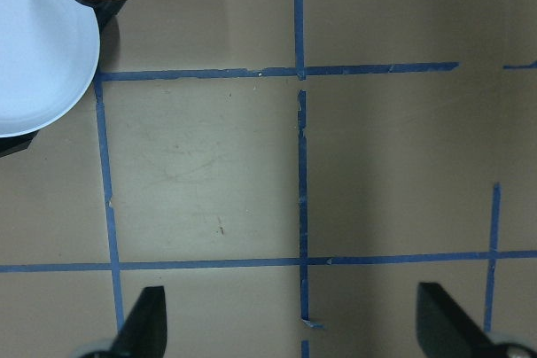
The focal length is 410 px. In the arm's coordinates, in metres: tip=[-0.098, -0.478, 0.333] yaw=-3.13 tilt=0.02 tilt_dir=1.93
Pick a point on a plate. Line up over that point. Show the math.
Plate: at (34, 38)
Going straight down, the gripper lands at: (265, 155)
Error right in the image ≈ -0.257 m
Error up in the image ≈ 0.141 m
Image right, in the arm's axes = (cos(yaw), sin(yaw)) = (cos(-3.13), sin(-3.13)) = (-1.000, -0.012)
Image up, in the arm's axes = (-sin(yaw), cos(yaw)) = (0.012, -1.000)
Move = error right × image right + error up × image up = -0.257 × (-1.000, -0.012) + 0.141 × (0.012, -1.000) = (0.259, -0.138) m
New position = tip + move = (-0.098, -0.478) + (0.259, -0.138) = (0.161, -0.616) m
Distance to move = √(0.259² + (-0.138)²) = 0.293 m
Lined up before moving (within 0.02 m)? 0.293 ≥ 0.02, so no
